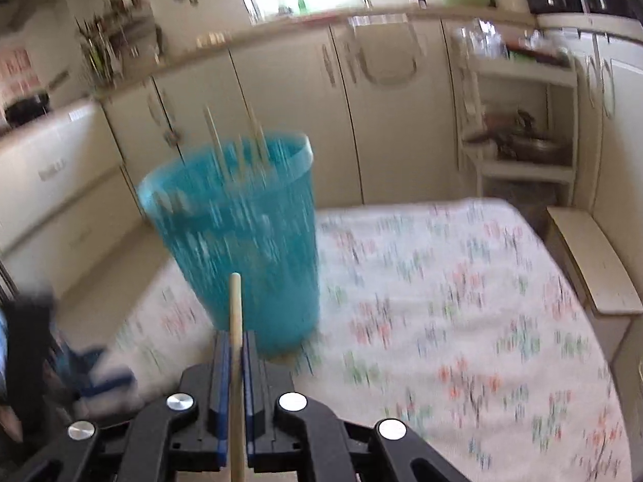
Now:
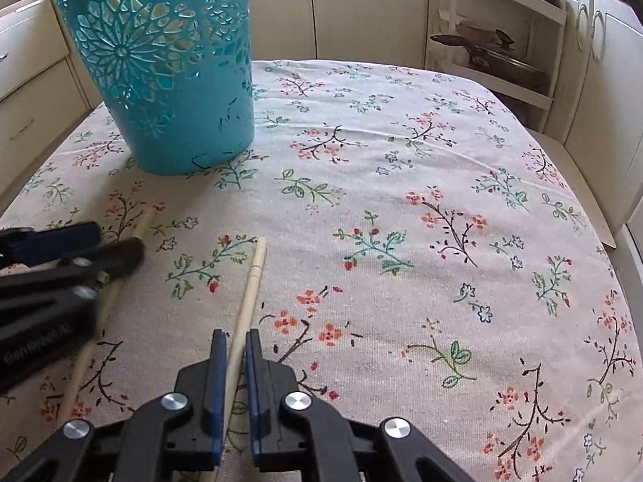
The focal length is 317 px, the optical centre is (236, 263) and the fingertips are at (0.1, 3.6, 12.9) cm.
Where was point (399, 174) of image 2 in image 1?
[435, 351]
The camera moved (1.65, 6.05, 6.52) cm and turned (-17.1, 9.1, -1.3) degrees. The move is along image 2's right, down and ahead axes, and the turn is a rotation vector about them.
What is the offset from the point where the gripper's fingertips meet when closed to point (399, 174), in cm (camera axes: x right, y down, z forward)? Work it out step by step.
In image 1: (435, 351)
Lens distortion: too large to triangulate
Depth ≈ 17.9 cm
Right of the camera ≈ 10.5 cm
Down from the camera ≈ -5.7 cm
Offset = (right, down, depth) - fingertips = (10.5, -5.7, 17.9) - (0.1, 3.6, 12.9) = (10.4, -9.3, 5.0) cm
If I closed now, would that point be between the fingertips? no
